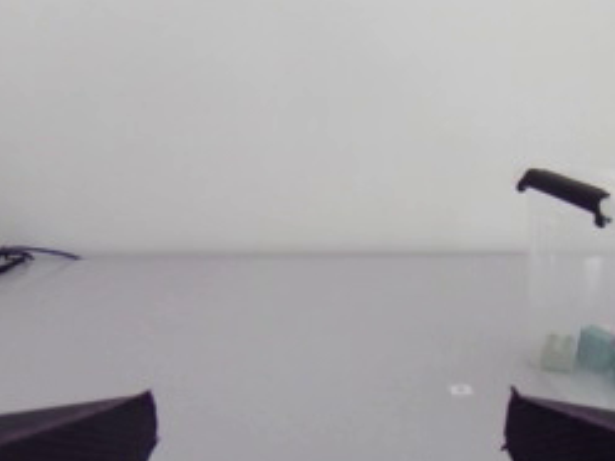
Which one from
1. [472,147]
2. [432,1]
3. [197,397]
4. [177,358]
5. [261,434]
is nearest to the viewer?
[261,434]

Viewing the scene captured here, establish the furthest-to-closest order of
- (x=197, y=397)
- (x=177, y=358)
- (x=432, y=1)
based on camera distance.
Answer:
(x=432, y=1), (x=177, y=358), (x=197, y=397)

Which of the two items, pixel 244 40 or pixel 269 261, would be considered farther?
pixel 269 261

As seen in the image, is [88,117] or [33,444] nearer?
[33,444]

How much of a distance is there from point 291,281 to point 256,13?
0.36 m

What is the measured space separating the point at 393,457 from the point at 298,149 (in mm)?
498

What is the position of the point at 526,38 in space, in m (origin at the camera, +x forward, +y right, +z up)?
(0.733, 0.312, 0.280)

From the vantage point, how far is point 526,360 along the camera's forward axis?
49.3cm

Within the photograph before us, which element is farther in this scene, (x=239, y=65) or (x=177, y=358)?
(x=239, y=65)

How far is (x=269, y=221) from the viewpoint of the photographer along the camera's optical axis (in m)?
0.81

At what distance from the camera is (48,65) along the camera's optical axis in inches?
29.05

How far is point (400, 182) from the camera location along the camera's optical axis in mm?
791

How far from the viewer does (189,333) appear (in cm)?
56.1

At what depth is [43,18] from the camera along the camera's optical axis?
2.360ft

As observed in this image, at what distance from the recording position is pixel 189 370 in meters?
0.49

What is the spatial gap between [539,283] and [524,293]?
0.713ft

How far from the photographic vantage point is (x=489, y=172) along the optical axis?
0.79 meters

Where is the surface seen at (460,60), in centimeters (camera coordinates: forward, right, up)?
(74.4, 21.1, 24.0)

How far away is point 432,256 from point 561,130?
0.902 ft

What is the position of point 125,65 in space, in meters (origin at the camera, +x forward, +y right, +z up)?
(0.742, -0.257, 0.234)

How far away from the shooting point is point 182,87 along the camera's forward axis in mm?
753

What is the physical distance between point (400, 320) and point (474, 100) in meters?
0.36

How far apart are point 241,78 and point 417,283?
363mm
